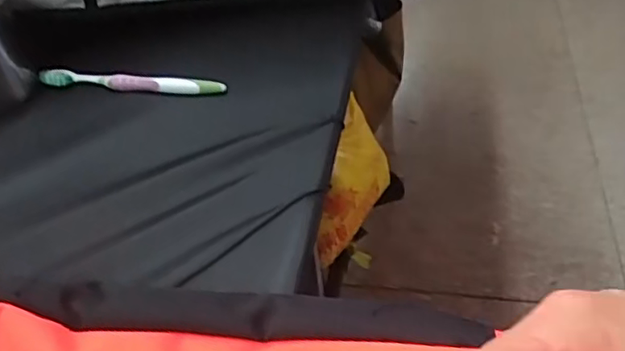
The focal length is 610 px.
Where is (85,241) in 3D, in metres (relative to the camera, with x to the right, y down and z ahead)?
(-0.167, 0.049, 0.450)

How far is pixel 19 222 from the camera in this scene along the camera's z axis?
473 mm

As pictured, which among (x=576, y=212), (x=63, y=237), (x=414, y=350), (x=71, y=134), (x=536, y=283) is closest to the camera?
(x=414, y=350)

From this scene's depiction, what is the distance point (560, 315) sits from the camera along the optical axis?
0.21 metres

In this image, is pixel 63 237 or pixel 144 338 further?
pixel 63 237

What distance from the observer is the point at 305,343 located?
0.32 m

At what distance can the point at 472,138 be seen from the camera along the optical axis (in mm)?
1548

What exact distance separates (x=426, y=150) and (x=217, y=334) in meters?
1.28

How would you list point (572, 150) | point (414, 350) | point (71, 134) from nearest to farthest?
point (414, 350)
point (71, 134)
point (572, 150)

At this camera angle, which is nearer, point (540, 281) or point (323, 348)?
point (323, 348)

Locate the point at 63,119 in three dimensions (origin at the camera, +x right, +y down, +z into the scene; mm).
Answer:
(-231, -52, 566)

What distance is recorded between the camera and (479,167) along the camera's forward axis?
1.52m

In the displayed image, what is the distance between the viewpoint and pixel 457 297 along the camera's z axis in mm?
1293

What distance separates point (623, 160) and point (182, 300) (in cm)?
139.6

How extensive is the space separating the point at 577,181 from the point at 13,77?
1336 millimetres

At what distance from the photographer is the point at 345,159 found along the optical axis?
2.510ft

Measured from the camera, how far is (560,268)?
4.374ft

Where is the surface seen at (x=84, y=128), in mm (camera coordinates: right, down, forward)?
(-207, -43, 555)

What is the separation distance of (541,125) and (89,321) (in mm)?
1530

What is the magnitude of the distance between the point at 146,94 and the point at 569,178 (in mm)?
1245

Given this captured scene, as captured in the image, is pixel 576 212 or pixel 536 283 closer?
pixel 536 283

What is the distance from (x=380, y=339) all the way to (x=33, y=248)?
0.28 meters

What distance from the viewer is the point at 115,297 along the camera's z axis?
344 millimetres
